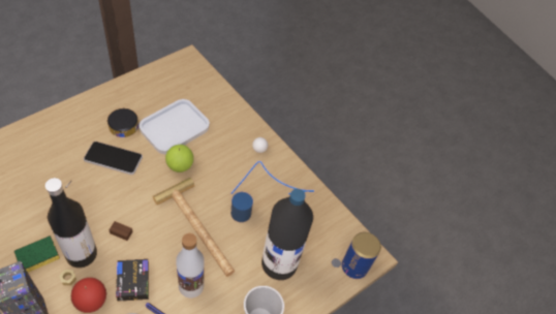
camera depth of point <210, 225> = 1.35 metres
distance camera to the box @ <19, 299> = 1.00 metres
Euclidean distance point <296, 215> to the bottle @ <286, 236> = 0.06 metres
